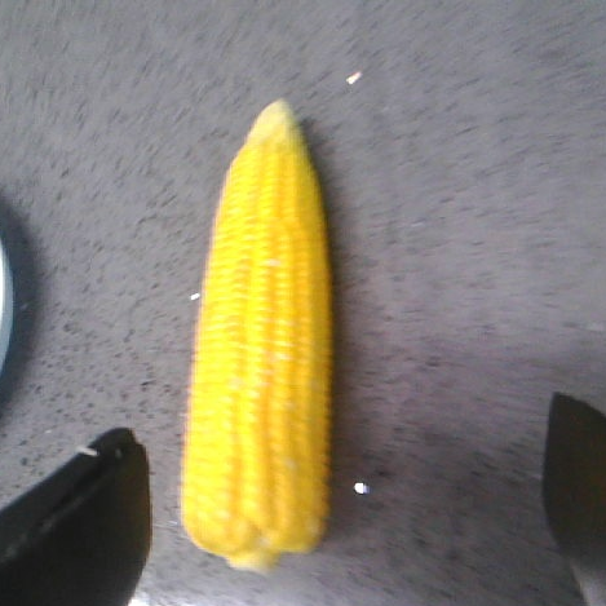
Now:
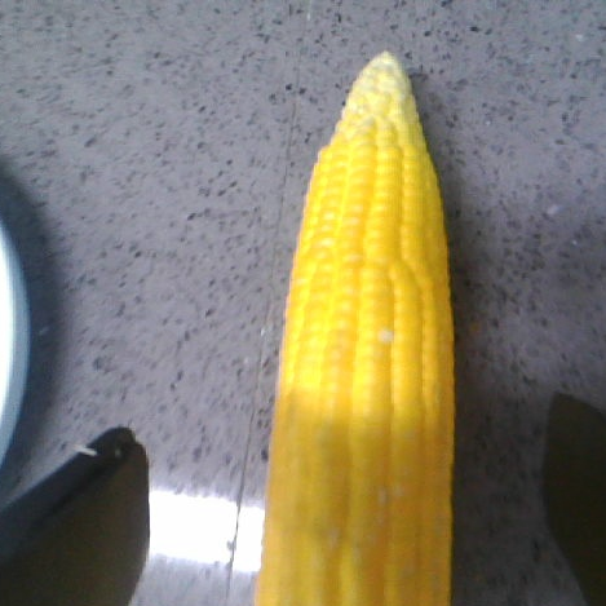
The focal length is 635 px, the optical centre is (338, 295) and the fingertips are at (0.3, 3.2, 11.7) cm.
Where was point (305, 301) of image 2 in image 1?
[219, 249]
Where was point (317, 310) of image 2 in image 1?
[226, 252]
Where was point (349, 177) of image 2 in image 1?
[250, 170]
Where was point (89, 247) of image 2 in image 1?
[62, 245]
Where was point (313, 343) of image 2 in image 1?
[224, 271]
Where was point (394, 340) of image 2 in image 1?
[279, 266]
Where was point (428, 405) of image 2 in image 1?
[303, 309]
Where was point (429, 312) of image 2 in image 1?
[306, 253]
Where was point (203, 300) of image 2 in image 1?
[150, 277]
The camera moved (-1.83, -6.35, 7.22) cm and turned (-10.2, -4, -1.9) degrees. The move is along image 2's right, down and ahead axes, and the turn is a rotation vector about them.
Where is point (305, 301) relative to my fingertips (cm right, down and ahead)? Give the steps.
In image 1: (219, 249)
Lens distortion: small
Corrected for the turn = (219, 249) rotated by (10.2, 4, 1.9) degrees = (265, 130)
Disparity in y = 130 − 301 = -171 px
Pixels from centre = 130 − 295 = -165 px
Depth = (focal length × move down − pixels from centre × move ahead) / disparity = (635 × (-6.35) − (-165) × 7.22) / (-171) = (-4032.25 − (-1191.3)) / (-171) = -2840.95 / (-171) = 16.6 cm
Right of the camera = (x − centre x) × depth / focal length = (305 − 338) × 16.6 / 635 = -0.9 cm
Down from the camera = (y − centre y) × depth / focal length = (301 − 295) × 16.6 / 635 = 0.2 cm
From the fingertips = (right, down, depth) − fingertips = (-0.9, 0.2, 16.6) − (0.3, 3.2, 11.7) = (-1.2, -3.0, 4.9) cm
If I closed now, would that point be between the fingertips? no
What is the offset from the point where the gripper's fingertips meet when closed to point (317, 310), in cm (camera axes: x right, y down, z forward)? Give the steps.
In image 1: (226, 252)
Lens distortion: small
Corrected for the turn = (226, 252) rotated by (10.2, 4, 1.9) degrees = (272, 134)
Disparity in y = 134 − 310 = -176 px
Pixels from centre = 134 − 295 = -161 px
Depth = (focal length × move down − pixels from centre × move ahead) / disparity = (635 × (-6.35) − (-161) × 7.22) / (-176) = (-4032.25 − (-1162.42)) / (-176) = -2869.83 / (-176) = 16.3 cm
Right of the camera = (x − centre x) × depth / focal length = (317 − 338) × 16.3 / 635 = -0.5 cm
Down from the camera = (y − centre y) × depth / focal length = (310 − 295) × 16.3 / 635 = 0.4 cm
From the fingertips = (right, down, depth) − fingertips = (-0.5, 0.4, 16.3) − (0.3, 3.2, 11.7) = (-0.8, -2.8, 4.6) cm
If I closed now, would that point be between the fingertips? no
